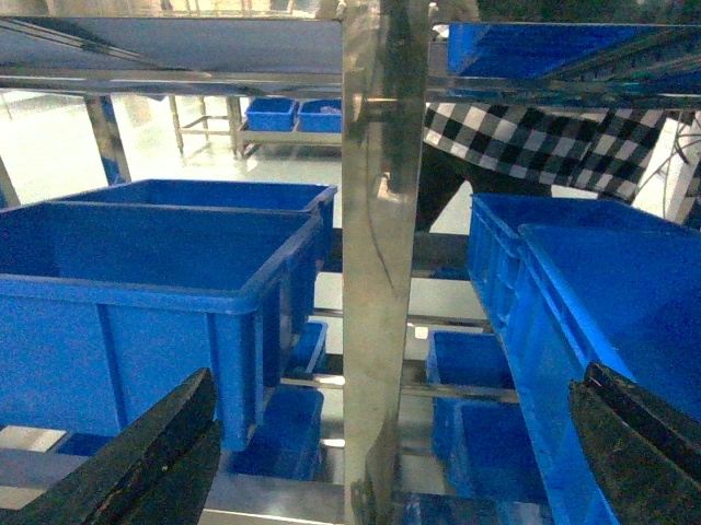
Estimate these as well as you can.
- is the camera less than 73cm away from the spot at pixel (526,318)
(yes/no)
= yes
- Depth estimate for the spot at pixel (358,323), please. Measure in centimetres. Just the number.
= 26.1
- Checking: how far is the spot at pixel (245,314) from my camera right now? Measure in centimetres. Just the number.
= 38.8
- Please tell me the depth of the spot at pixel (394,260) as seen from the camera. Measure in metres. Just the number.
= 0.239
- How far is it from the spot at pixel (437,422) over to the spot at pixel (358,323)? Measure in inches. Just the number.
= 32.9
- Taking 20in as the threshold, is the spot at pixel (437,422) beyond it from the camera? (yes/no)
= yes
